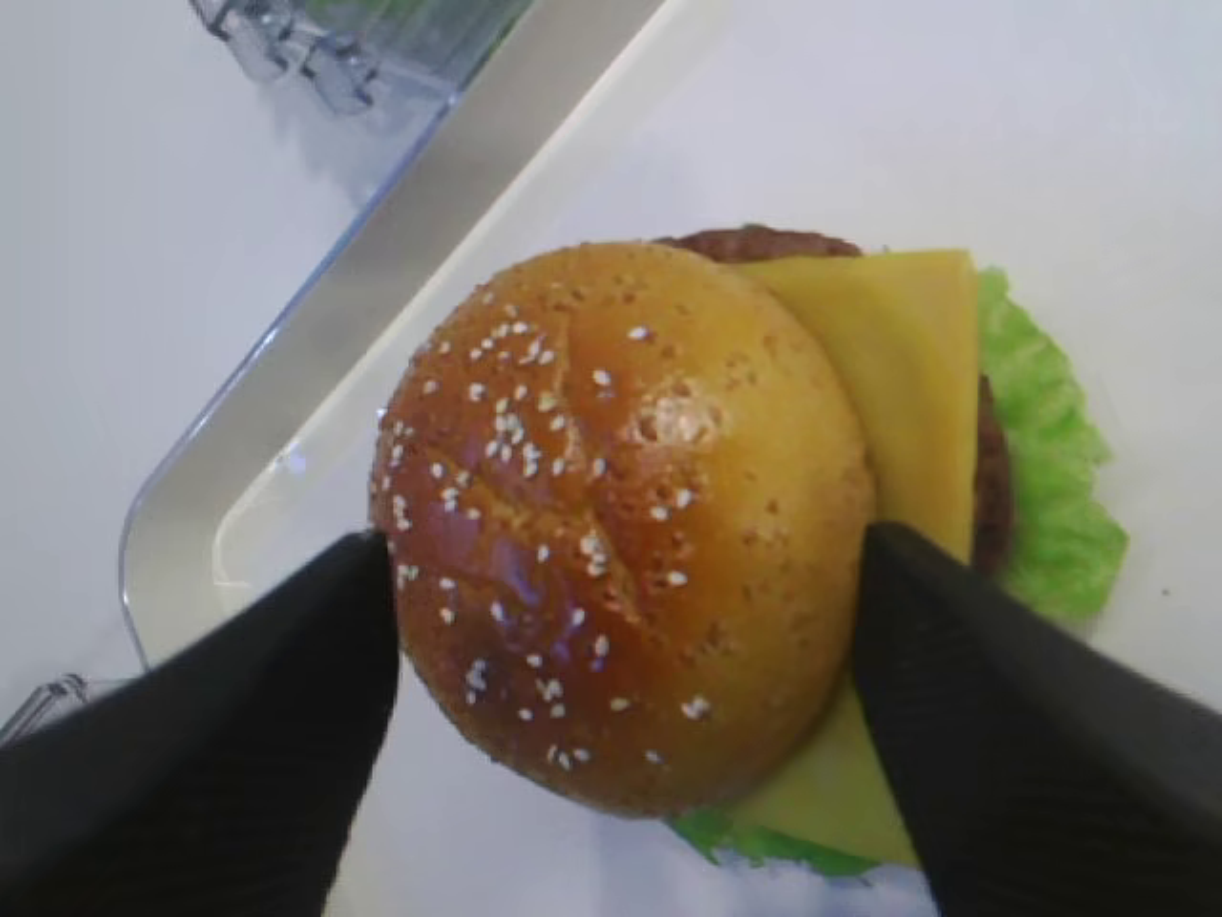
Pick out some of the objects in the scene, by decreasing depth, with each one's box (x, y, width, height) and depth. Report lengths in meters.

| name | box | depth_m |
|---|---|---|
| clear plastic container | [191, 0, 340, 115] | 0.206 |
| white tray | [124, 0, 1098, 917] | 0.173 |
| green lettuce leaf | [672, 269, 456, 608] | 0.154 |
| brown burger patty | [661, 225, 353, 350] | 0.138 |
| yellow cheese slice | [729, 250, 251, 615] | 0.135 |

